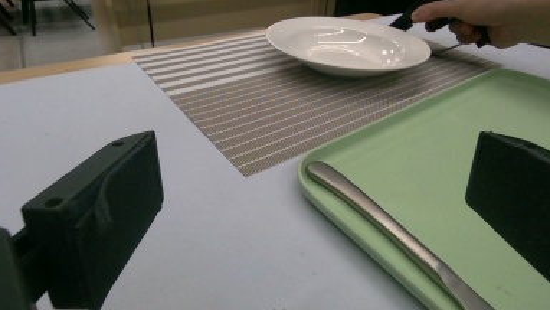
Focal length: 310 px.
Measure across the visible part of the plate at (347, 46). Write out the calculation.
Real span ≈ 19.7 cm
Edges: (269, 39), (429, 56)
Span in pixels = √((429 - 269)² + (56 - 39)²) = 161 px
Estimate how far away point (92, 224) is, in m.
0.06
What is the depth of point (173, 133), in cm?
27.5
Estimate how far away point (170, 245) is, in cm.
18.2
